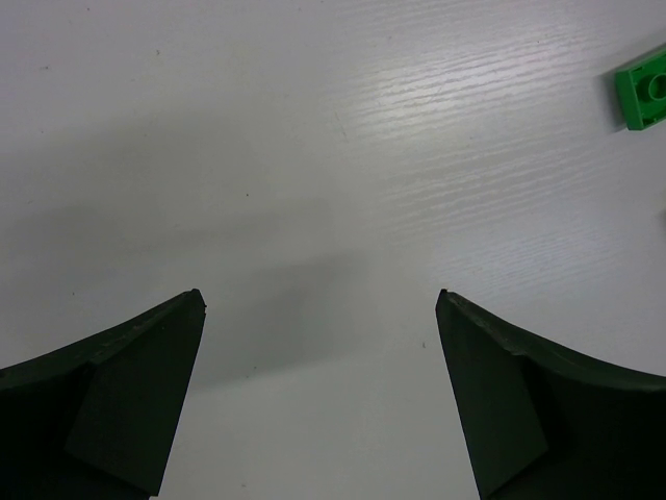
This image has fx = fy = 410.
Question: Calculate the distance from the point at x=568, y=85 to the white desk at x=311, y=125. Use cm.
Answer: 13.4 cm.

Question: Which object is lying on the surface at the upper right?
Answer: a green toy brick

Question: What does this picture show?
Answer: Two dark gripper fingers reach over a mostly empty, pale grey-white surface, with part of a green plastic toy brick visible at the upper right edge.

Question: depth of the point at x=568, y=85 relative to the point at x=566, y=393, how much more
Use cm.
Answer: 14.0 cm.

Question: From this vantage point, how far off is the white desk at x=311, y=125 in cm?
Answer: 20.2 cm.

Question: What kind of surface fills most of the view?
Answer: a pale grey-white tabletop

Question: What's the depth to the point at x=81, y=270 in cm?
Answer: 21.1 cm.

